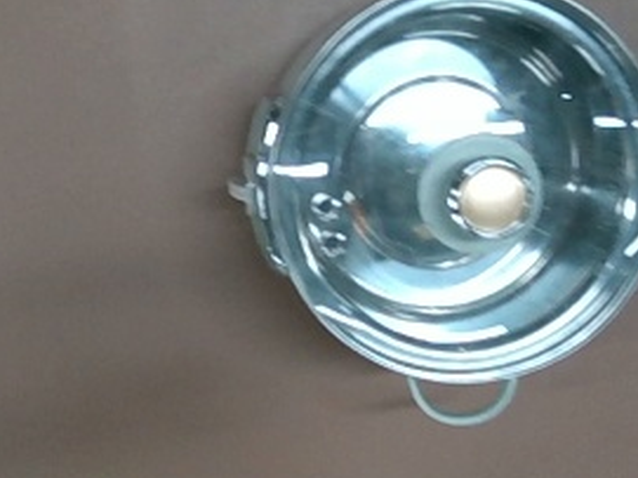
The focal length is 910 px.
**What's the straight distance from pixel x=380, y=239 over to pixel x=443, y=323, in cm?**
7.3 centimeters.

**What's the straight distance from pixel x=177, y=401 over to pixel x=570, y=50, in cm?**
37.7 centimeters.

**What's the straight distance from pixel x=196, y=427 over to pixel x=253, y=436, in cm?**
4.4 centimeters.

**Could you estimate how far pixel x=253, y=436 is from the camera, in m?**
0.701 meters.

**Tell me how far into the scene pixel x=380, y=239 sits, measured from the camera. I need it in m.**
0.636 meters.

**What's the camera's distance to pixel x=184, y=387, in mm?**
691 millimeters.

